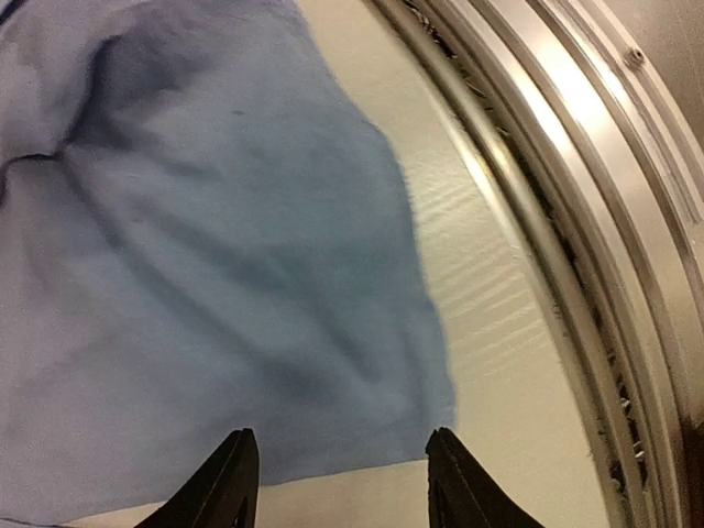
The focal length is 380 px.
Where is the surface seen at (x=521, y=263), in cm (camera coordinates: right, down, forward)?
(7.5, 0.2, 14.4)

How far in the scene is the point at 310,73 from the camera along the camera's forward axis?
0.15 metres

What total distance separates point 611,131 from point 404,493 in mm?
185

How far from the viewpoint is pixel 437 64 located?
0.15 meters

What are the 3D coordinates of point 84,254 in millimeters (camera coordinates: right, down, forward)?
(-130, -2, 159)

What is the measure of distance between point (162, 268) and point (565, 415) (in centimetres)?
19.1

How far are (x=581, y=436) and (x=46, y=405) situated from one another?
0.918 feet

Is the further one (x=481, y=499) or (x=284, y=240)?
(x=284, y=240)

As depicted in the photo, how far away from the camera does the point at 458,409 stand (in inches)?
5.55

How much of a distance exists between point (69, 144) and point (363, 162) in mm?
163

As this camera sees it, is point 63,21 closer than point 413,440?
No

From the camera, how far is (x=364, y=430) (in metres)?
0.14

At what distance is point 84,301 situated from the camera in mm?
157

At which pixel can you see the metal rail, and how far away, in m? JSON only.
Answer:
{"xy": [572, 220], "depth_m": 0.139}

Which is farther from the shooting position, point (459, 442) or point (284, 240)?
point (284, 240)

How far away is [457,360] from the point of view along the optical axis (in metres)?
0.14

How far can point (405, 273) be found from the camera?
0.14m

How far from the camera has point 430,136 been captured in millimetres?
151
